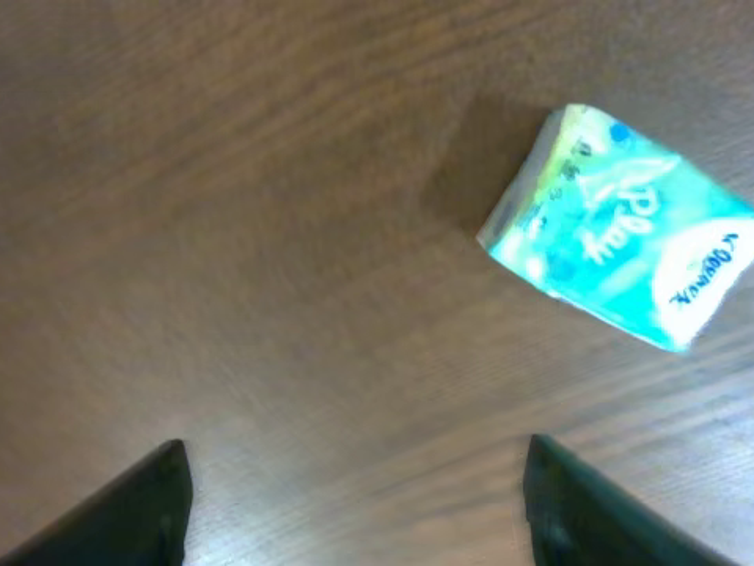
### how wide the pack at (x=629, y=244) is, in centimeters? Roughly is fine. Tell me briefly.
The pack at (x=629, y=244) has a width of 8cm.

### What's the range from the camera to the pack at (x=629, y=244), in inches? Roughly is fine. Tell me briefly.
The distance from the camera to the pack at (x=629, y=244) is 6in.

